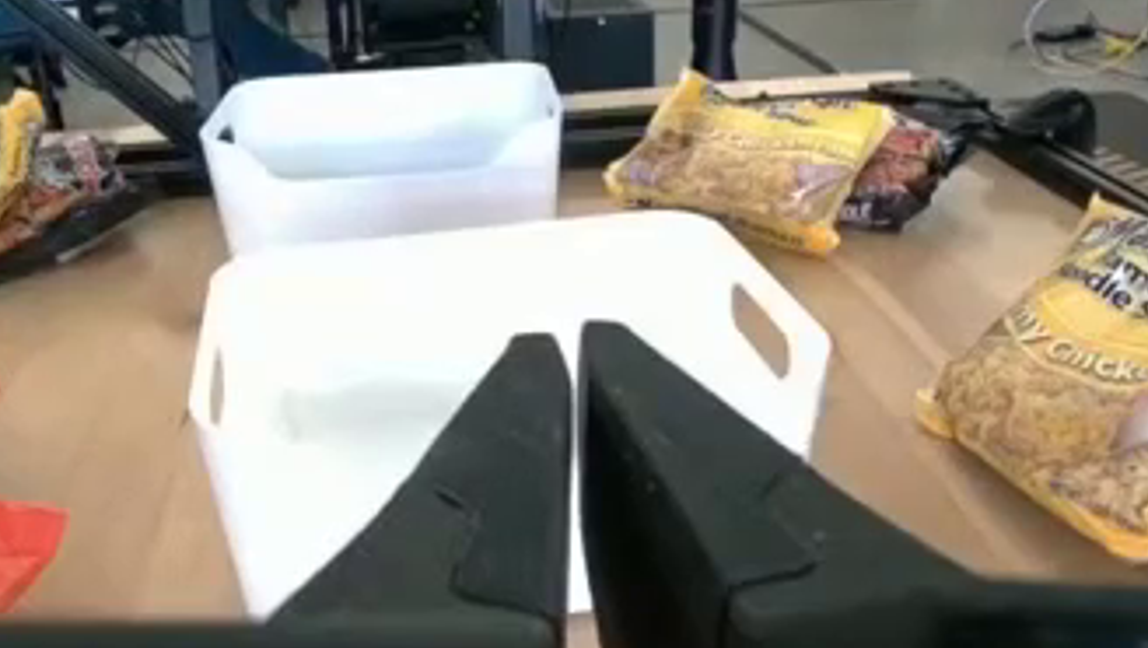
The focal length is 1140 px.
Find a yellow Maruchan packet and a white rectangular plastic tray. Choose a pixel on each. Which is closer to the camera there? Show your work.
Yellow Maruchan packet: pixel (1139, 394), depth: about 36.2 cm
White rectangular plastic tray: pixel (407, 141), depth: about 72.8 cm
Comparison: 36.2 < 72.8
Answer: yellow Maruchan packet
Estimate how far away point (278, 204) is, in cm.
60.6
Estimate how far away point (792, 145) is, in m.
0.622
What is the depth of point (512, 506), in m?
0.070
